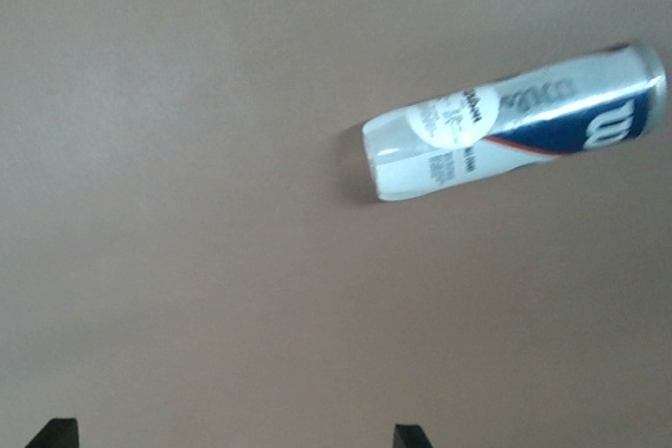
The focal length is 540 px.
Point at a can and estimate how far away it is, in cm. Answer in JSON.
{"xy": [594, 101], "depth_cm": 39.5}
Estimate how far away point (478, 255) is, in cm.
51.2
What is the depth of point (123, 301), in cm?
56.1
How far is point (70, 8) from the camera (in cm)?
47.4
